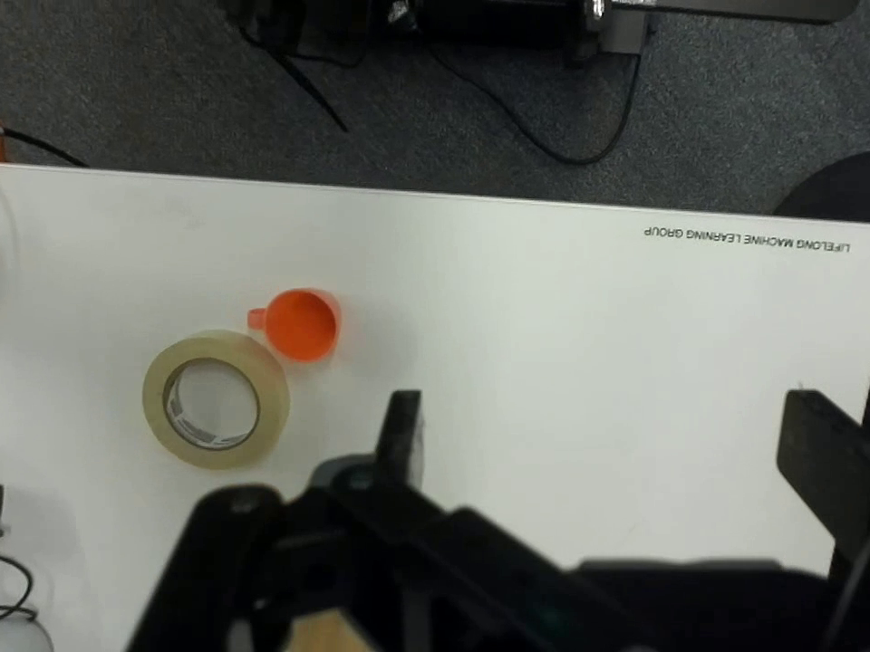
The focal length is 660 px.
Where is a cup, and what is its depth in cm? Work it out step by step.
Location: (302, 326)
Edges: (247, 326), (339, 326)
Apparent size = 339 - 247 = 92 px
True size: about 7.7 cm
Depth = focal length * true size / apparent size = 660 * 7.7 / 92 = 55.2 cm
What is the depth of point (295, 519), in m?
0.112
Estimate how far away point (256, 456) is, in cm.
55.7
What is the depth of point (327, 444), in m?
0.573
